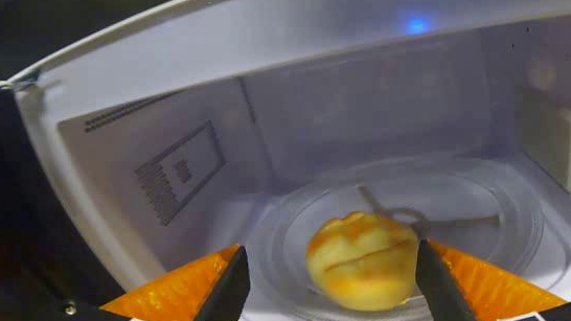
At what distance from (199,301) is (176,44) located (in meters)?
0.10

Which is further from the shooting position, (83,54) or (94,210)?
(94,210)

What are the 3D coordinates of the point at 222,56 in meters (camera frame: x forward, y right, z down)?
(0.104, -0.021, -0.037)

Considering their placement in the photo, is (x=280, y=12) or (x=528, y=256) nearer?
(x=280, y=12)

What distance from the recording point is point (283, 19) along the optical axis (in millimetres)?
93

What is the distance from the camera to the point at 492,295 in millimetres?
92

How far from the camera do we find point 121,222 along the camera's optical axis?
18.1 cm

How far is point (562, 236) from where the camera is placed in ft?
0.53

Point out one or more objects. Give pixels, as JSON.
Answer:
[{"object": "bun", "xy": [362, 260]}]

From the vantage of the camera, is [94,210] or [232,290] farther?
[94,210]

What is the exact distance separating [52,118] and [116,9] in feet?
1.45

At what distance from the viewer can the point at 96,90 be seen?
12.5cm

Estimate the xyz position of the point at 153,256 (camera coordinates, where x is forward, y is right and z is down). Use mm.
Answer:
(197, -84, 71)

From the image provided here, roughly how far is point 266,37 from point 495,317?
4.78 inches

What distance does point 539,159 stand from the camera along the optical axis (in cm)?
21.4

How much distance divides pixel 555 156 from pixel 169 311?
248 millimetres

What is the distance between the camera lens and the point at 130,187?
0.19 metres

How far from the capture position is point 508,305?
83 mm
